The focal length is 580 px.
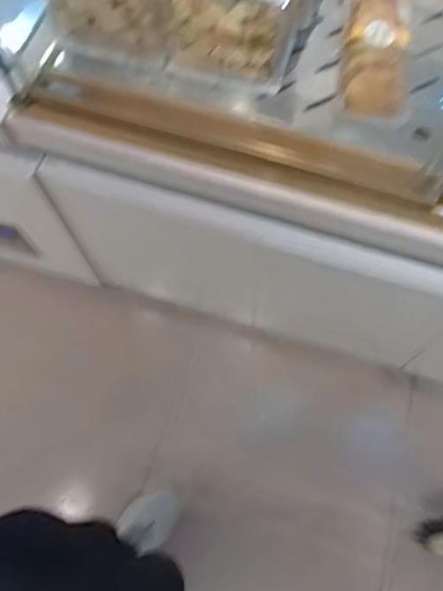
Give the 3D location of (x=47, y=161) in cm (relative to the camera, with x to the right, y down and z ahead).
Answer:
(-24.5, -19.4, 83.4)

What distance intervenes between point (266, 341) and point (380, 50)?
0.82 meters

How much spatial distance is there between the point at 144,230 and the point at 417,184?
88.0 centimetres

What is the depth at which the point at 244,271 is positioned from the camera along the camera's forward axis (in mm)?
1319

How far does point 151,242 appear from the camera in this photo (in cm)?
138.8

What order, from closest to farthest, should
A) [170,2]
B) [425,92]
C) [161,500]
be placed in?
[170,2]
[425,92]
[161,500]

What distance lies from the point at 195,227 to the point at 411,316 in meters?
0.53

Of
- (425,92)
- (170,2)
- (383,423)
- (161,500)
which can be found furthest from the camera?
(383,423)

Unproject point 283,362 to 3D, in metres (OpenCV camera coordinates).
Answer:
(0.142, 0.139, 1.337)

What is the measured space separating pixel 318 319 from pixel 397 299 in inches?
7.02

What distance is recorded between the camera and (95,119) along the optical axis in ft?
2.25

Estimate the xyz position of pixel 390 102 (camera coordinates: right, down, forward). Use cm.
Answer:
(18.5, -21.3, 60.1)

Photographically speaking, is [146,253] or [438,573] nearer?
[438,573]

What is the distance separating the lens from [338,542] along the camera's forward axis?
118.3 centimetres

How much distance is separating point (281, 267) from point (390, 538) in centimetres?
58.5

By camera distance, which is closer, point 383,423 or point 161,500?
point 161,500

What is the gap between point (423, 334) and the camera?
49.98 inches

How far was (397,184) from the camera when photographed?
2.019ft

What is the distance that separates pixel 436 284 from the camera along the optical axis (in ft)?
2.57

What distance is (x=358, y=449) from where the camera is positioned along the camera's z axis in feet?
4.35

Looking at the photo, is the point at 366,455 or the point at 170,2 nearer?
the point at 170,2

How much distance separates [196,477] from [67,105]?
78.8 centimetres

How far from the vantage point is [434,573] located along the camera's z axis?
3.896ft
